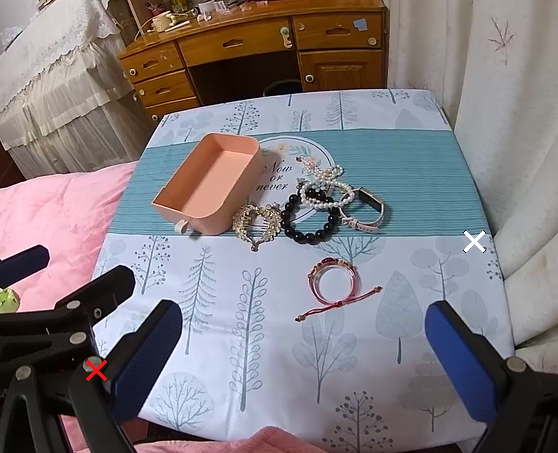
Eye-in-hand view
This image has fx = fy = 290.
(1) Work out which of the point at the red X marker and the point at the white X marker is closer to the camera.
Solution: I'd say the point at the red X marker.
